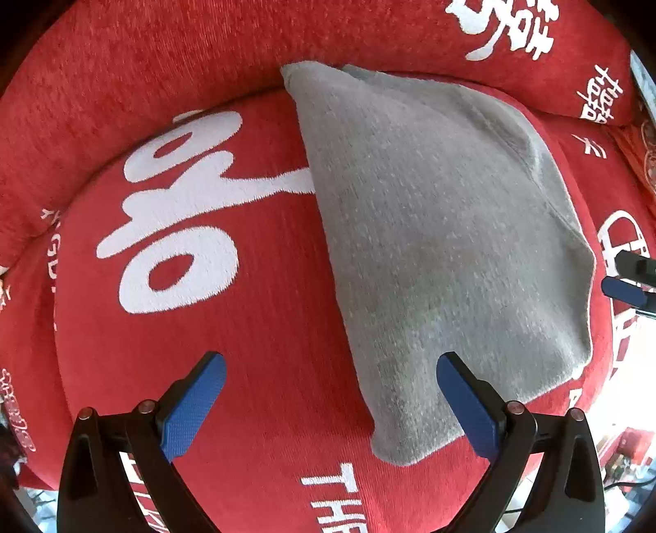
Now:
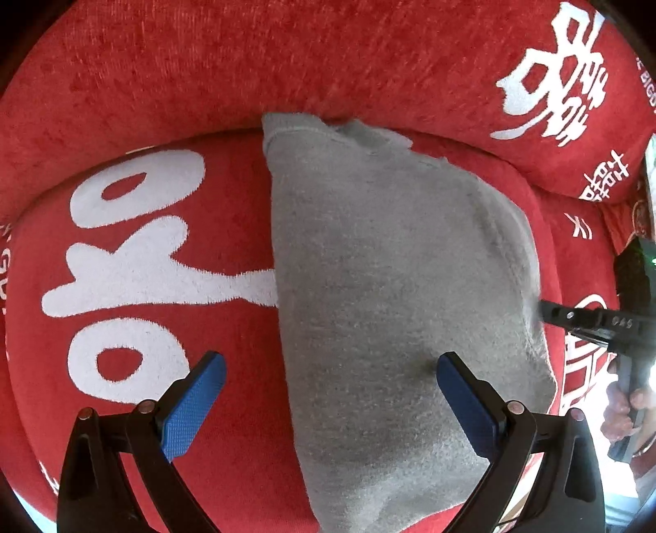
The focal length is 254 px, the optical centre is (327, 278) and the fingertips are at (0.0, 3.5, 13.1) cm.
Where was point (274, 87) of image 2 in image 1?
[284, 44]
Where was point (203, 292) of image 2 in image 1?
[249, 193]
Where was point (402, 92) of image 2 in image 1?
[377, 32]
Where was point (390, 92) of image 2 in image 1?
[368, 34]
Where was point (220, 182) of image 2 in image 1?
[255, 122]
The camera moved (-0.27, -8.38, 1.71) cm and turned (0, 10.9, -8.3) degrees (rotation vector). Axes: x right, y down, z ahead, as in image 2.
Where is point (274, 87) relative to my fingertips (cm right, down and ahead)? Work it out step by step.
Match in image 1: (284, 44)
Lens distortion: too large to triangulate
Depth ≈ 11.5 cm
Right of the camera ≈ -3.1 cm
Down from the camera ≈ -11.2 cm
From the fingertips = (right, down, depth) − fingertips = (-3.1, -11.2, 11.5) − (0.0, 3.5, 13.1) = (-3.1, -14.7, -1.6) cm
Between the fingers? no
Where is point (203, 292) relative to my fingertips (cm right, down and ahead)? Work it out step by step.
Match in image 1: (249, 193)
Lens distortion: too large to triangulate
Depth ≈ 14.8 cm
Right of the camera ≈ -7.9 cm
Down from the camera ≈ 0.8 cm
From the fingertips = (right, down, depth) − fingertips = (-7.9, 0.8, 14.8) − (0.0, 3.5, 13.1) = (-7.9, -2.7, 1.7) cm
Between the fingers? no
